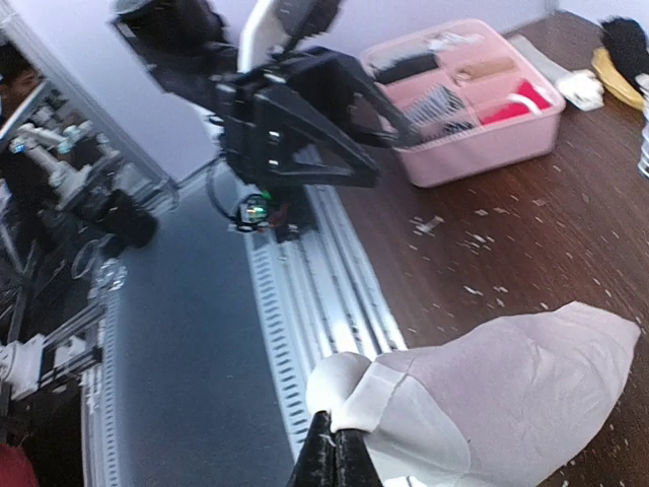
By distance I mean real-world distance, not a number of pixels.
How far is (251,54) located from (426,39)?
458 millimetres

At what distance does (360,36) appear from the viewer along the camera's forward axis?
59.5 centimetres

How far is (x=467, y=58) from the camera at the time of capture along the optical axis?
0.462m

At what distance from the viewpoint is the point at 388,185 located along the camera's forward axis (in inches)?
19.07

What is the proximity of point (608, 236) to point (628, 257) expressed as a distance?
0.035 m

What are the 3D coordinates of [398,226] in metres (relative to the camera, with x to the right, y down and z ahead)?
(0.089, -0.019, 0.441)

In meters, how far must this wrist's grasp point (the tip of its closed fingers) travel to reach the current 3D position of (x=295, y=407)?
0.304

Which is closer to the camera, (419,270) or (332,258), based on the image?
(419,270)

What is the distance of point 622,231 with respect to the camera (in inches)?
12.00

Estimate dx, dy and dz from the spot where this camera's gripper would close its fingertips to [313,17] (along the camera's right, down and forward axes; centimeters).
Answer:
(-1.1, -18.5, 8.0)

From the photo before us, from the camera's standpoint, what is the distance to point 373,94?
0.697 ft

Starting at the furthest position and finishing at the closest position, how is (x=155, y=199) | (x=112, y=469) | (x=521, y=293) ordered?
(x=155, y=199) → (x=112, y=469) → (x=521, y=293)

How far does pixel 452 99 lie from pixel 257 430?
490 mm

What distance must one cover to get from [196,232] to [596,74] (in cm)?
78.3

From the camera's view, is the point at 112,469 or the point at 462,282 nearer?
the point at 462,282

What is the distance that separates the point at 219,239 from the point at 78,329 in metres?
0.420

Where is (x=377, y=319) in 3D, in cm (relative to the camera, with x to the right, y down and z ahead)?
(5.5, 8.9, 38.6)

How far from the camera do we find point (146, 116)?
0.581 meters

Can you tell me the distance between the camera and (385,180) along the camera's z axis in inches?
19.38

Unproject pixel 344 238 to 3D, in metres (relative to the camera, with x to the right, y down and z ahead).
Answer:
(0.020, -0.003, 0.466)

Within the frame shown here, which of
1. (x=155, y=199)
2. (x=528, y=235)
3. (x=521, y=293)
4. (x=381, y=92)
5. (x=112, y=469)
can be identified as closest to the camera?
(x=381, y=92)

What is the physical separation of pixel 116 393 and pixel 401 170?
600mm

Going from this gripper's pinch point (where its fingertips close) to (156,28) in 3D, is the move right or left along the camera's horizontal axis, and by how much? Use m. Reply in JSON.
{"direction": "left", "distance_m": 0.120}

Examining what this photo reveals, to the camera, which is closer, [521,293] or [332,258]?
[521,293]

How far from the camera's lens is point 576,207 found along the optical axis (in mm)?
346

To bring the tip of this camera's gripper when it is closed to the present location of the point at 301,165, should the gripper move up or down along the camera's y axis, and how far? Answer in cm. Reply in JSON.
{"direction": "up", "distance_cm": 10.1}

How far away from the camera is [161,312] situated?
53.3 centimetres
